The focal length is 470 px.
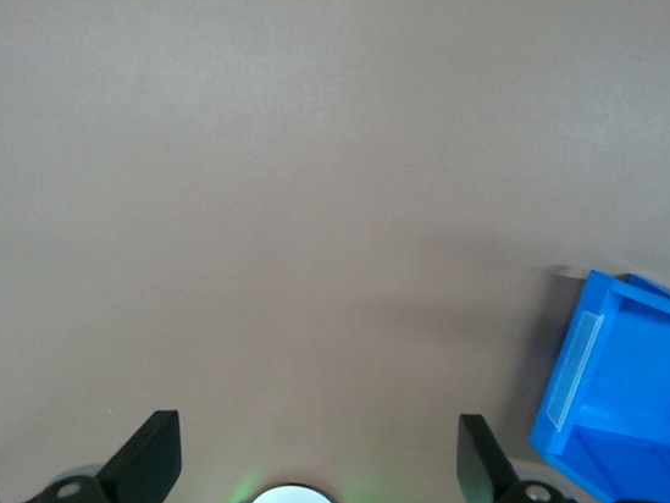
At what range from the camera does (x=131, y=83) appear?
57.7 cm

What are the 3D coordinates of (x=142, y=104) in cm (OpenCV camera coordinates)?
(-23.3, -17.7, 58.1)

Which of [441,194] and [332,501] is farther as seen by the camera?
[332,501]

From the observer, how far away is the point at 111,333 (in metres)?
0.65

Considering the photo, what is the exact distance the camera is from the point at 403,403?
2.101 ft

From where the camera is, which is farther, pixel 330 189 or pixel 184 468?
pixel 184 468

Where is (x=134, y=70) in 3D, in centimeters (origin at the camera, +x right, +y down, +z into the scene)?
(-23.8, -21.6, 57.3)

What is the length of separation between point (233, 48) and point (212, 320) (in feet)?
1.12

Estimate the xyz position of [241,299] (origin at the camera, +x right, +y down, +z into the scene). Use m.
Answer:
(-0.123, 0.064, 0.626)

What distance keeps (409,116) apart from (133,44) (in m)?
0.34

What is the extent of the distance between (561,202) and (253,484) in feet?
1.90

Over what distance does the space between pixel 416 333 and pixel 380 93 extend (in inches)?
11.99

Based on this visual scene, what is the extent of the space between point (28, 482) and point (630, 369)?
89.1 centimetres

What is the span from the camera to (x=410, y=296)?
607 millimetres

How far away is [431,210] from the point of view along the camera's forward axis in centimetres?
58.3

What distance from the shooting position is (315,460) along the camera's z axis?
67.1cm

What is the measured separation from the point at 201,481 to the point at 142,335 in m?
0.24

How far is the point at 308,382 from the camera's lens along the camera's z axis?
25.37 inches

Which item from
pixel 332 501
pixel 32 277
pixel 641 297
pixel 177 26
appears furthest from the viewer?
pixel 332 501

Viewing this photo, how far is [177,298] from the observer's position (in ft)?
2.07

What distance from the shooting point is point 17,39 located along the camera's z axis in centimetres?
57.7

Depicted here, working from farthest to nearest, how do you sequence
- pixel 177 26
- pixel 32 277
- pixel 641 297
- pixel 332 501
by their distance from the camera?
pixel 332 501 → pixel 32 277 → pixel 177 26 → pixel 641 297
